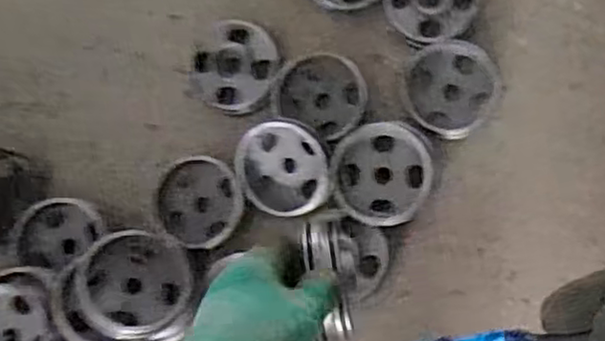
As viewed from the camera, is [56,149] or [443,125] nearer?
[443,125]

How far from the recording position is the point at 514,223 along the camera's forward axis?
62.4cm

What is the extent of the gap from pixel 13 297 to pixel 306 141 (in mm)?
286

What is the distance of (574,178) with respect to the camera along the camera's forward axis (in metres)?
0.613

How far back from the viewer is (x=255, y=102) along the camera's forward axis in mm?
680

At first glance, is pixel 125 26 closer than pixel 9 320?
No

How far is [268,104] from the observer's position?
26.76 inches

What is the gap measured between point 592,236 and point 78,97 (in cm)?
52.5

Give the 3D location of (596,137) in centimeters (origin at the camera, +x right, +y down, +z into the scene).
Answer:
(27.1, -3.1, 61.5)

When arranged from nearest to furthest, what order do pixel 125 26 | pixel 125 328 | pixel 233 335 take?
pixel 233 335
pixel 125 328
pixel 125 26

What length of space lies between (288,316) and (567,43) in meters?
0.405

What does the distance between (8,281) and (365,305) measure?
310 millimetres

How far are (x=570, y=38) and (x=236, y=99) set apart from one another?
32.5 cm

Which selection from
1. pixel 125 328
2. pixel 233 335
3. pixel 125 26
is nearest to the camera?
pixel 233 335

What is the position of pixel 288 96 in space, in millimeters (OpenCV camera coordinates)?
(-11, -69, 676)

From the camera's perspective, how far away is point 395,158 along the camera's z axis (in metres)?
0.629

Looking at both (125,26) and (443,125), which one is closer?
(443,125)

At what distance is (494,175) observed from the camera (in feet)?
2.070

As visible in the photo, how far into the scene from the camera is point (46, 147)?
761 millimetres

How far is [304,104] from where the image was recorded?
678mm

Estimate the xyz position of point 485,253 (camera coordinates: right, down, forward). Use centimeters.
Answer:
(17.0, 7.6, 62.5)

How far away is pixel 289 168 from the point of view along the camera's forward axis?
0.670 meters

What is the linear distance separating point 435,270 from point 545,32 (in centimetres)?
24.8
